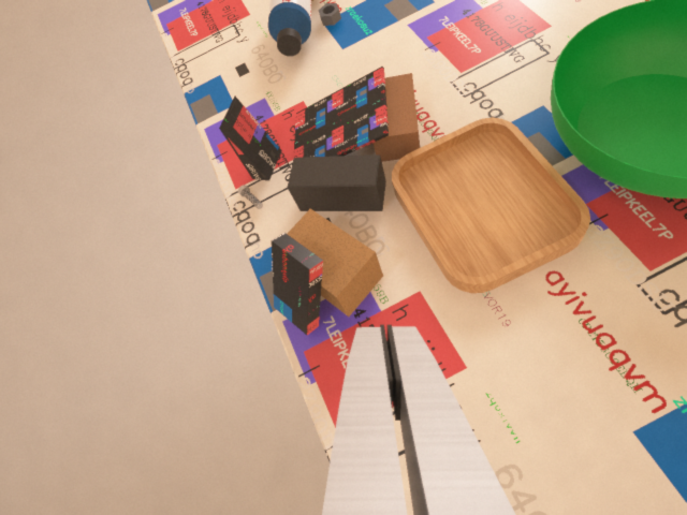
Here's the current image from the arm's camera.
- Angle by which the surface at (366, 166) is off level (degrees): 0
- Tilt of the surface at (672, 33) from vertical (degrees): 28
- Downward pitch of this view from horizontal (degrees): 60
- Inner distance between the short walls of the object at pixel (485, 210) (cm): 14
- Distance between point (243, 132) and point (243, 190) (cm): 6
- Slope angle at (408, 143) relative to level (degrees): 90
